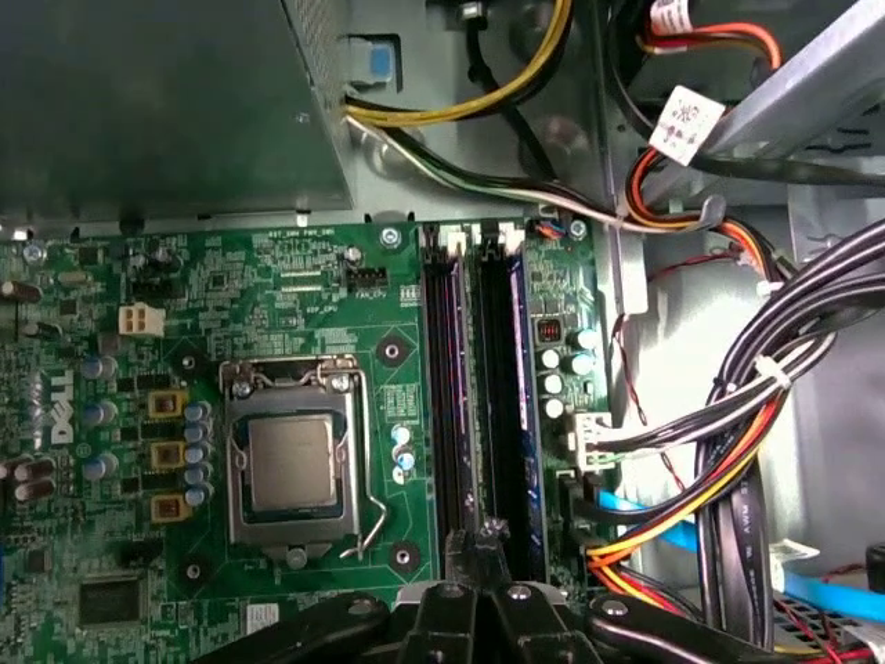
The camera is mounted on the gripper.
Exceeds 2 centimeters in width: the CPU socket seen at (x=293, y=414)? Yes.
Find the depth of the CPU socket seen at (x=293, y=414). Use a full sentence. The depth at the CPU socket seen at (x=293, y=414) is 19.8 centimeters.
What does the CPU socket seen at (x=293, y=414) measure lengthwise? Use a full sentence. The estimated length of the CPU socket seen at (x=293, y=414) is 6.7 centimeters.
